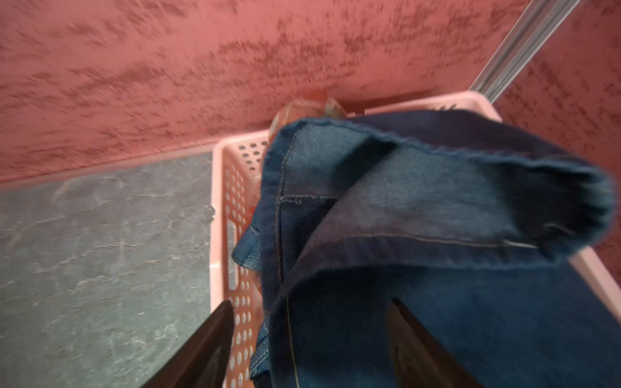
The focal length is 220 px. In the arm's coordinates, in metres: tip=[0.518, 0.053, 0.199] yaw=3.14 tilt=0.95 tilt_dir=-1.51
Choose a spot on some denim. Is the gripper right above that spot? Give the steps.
Denim: pixel (434, 209)
Going straight down, the gripper lands at: (317, 310)
Gap right in the picture ≈ 0.071 m
Gap up in the picture ≈ 0.046 m
Picture right, in the arm's axes = (cos(yaw), sin(yaw)) = (cos(3.14), sin(3.14)) = (-1.000, 0.002)
Picture up, in the arm's axes = (-sin(yaw), cos(yaw)) = (-0.002, -1.000)
Move = gap right × picture right + gap up × picture up = 0.071 × (-1.000, 0.002) + 0.046 × (-0.002, -1.000) = (-0.071, -0.046) m
New position = tip + move = (0.518, 0.053) + (-0.071, -0.046) = (0.447, 0.007) m
Distance to move = √((-0.071)² + (-0.046)²) = 0.085 m
Lined up (within 0.02 m)? 0.085 ≥ 0.02, so no
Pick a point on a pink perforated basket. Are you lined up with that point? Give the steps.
Pink perforated basket: pixel (238, 151)
Going straight down, the gripper lands at: (317, 310)
Gap right in the picture ≈ -0.094 m
Gap up in the picture ≈ 0.173 m
Picture right, in the arm's axes = (cos(yaw), sin(yaw)) = (cos(3.14), sin(3.14)) = (-1.000, 0.002)
Picture up, in the arm's axes = (-sin(yaw), cos(yaw)) = (-0.002, -1.000)
Move = gap right × picture right + gap up × picture up = -0.094 × (-1.000, 0.002) + 0.173 × (-0.002, -1.000) = (0.094, -0.173) m
New position = tip + move = (0.518, 0.053) + (0.094, -0.173) = (0.612, -0.120) m
Distance to move = √(0.094² + (-0.173)²) = 0.197 m
Lined up (within 0.02 m)? 0.197 ≥ 0.02, so no
